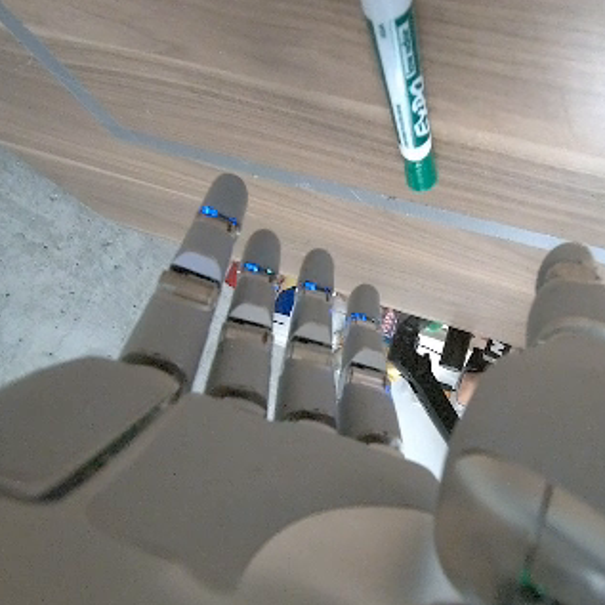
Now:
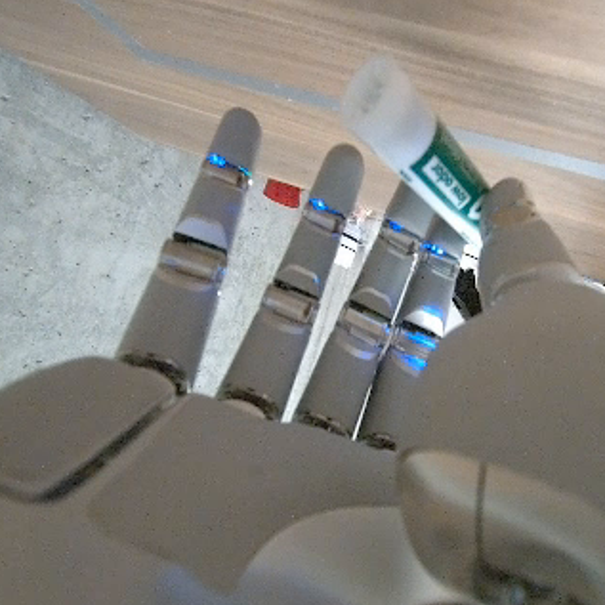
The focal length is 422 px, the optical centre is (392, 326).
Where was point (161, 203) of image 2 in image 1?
[118, 284]
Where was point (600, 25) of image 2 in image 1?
[511, 105]
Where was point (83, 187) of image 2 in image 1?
[38, 263]
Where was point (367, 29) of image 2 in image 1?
[326, 109]
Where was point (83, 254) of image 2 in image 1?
[27, 330]
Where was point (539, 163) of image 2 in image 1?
[477, 232]
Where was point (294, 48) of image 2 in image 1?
[262, 127]
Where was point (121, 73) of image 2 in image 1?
[96, 153]
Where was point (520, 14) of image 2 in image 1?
[449, 95]
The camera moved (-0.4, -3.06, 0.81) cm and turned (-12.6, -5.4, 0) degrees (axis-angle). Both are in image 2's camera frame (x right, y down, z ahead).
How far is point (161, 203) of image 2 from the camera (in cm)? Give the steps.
In image 1: (118, 284)
Lens distortion: small, but non-square pixels can throw off triangulation
Estimated depth ≈ 67.1 cm
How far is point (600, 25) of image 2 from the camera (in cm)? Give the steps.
In image 1: (511, 105)
Lens distortion: small, but non-square pixels can throw off triangulation
Estimated depth ≈ 14.8 cm
